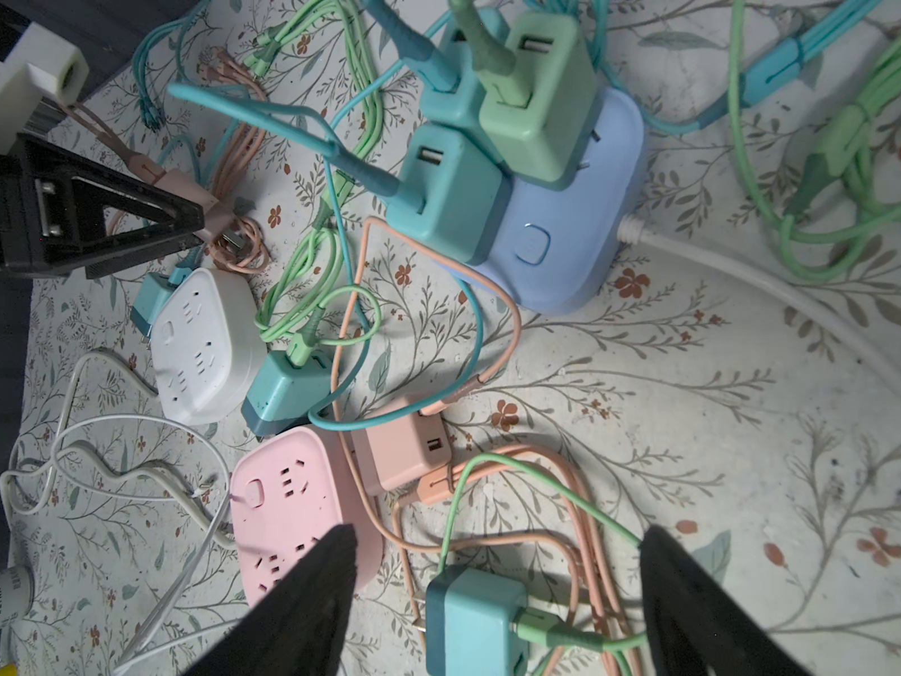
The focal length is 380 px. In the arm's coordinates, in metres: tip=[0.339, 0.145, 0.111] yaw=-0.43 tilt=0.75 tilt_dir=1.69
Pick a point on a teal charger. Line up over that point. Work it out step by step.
Teal charger: pixel (451, 109)
Where the gripper would land: (585, 469)
Gap right in the picture ≈ -0.026 m
Gap up in the picture ≈ 0.132 m
Picture right, in the arm's axes = (cos(yaw), sin(yaw)) = (cos(-0.43), sin(-0.43)) = (0.909, -0.417)
Picture up, in the arm's axes = (-sin(yaw), cos(yaw)) = (0.417, 0.909)
Move = gap right × picture right + gap up × picture up = -0.026 × (0.909, -0.417) + 0.132 × (0.417, 0.909) = (0.031, 0.131) m
Goal = tip + move = (0.339, 0.145) + (0.031, 0.131) = (0.370, 0.276) m
Length of the move = √(0.031² + 0.131²) = 0.135 m
Already lined up (within 0.02 m)? 0.135 ≥ 0.02, so no
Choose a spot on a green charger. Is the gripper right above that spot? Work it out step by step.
Green charger: pixel (537, 76)
Where the gripper would land: (585, 469)
Gap right in the picture ≈ 0.008 m (measured parallel to the ground, though from here the point appears left of the landing spot)
Gap up in the picture ≈ 0.133 m
Picture right, in the arm's axes = (cos(yaw), sin(yaw)) = (cos(-0.43), sin(-0.43)) = (0.909, -0.417)
Picture up, in the arm's axes = (-sin(yaw), cos(yaw)) = (0.417, 0.909)
Move = gap right × picture right + gap up × picture up = 0.008 × (0.909, -0.417) + 0.133 × (0.417, 0.909) = (0.063, 0.118) m
Goal = tip + move = (0.339, 0.145) + (0.063, 0.118) = (0.402, 0.263) m
Length of the move = √(0.063² + 0.118²) = 0.134 m
Lined up (within 0.02 m)? 0.134 ≥ 0.02, so no
